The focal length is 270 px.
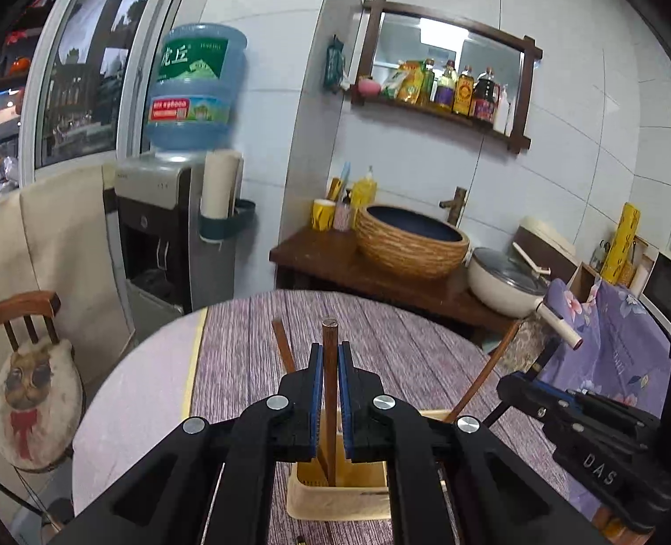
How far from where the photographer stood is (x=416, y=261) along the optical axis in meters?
0.73

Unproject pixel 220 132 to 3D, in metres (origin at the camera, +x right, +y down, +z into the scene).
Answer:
(-0.331, -0.410, 0.659)

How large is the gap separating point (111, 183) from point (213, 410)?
0.76 metres

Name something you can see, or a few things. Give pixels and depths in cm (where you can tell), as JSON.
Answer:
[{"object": "chopstick", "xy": [329, 383]}, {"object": "yellow basket", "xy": [339, 502], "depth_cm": 15.3}, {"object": "purple-clothed table", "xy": [242, 338], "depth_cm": 44.3}]

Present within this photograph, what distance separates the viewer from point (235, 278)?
97.2cm

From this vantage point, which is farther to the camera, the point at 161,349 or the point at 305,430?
the point at 161,349

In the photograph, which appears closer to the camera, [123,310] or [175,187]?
[175,187]

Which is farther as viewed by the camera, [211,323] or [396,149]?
[396,149]

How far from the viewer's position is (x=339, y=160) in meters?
1.08

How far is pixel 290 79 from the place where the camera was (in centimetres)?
63.2

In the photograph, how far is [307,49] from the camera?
57.9 cm

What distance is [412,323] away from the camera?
589mm

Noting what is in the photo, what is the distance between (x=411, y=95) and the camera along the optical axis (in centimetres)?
81.8

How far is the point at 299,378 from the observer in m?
0.09

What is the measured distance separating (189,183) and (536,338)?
107.0 cm

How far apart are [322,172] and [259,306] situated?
693mm

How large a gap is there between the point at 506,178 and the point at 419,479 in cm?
118.4

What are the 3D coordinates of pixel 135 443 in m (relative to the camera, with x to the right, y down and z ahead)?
(-0.252, 0.213, 0.219)
